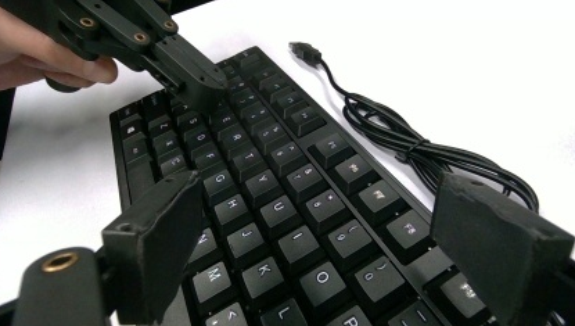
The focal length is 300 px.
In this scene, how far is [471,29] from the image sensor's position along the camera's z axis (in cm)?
24.4

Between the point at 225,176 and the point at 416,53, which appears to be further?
the point at 416,53

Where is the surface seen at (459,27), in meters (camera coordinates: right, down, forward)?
(0.143, -0.113, 0.250)

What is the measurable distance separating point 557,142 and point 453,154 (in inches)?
2.41

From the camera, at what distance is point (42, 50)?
158 mm

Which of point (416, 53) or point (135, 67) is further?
point (416, 53)

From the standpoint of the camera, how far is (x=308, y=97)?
19.3 cm

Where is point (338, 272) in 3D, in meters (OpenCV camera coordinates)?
(0.020, 0.044, 0.120)

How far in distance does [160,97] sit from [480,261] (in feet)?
0.716

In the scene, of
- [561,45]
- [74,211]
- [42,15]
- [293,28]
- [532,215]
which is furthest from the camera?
[293,28]

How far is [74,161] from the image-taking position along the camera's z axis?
220 mm

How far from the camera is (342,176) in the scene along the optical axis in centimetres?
14.3

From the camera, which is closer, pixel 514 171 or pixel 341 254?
pixel 341 254

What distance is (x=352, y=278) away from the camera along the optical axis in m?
0.114

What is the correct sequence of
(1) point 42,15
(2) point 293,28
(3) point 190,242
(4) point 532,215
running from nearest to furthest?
(4) point 532,215 → (3) point 190,242 → (1) point 42,15 → (2) point 293,28

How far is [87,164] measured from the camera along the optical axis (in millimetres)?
216

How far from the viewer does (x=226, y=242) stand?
0.135 m

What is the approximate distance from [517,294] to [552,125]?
6.12 inches

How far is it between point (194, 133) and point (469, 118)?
0.553 feet

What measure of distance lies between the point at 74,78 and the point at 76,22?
73mm

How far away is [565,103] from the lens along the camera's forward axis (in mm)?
178

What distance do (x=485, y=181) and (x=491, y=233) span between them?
97 millimetres

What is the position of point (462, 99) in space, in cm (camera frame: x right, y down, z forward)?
(11.3, -4.1, 19.4)
